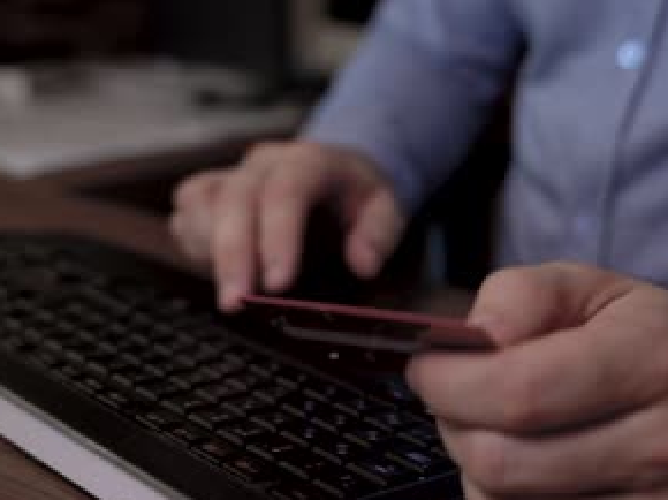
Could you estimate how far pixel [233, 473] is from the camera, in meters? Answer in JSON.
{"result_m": 0.563}
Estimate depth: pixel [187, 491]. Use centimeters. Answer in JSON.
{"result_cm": 55.3}
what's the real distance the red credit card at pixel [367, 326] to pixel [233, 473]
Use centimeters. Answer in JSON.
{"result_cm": 6.3}
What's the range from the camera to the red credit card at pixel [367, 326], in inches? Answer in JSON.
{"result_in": 21.4}
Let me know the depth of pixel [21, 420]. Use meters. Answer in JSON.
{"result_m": 0.621}
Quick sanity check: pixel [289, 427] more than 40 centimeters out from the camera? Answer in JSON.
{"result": true}
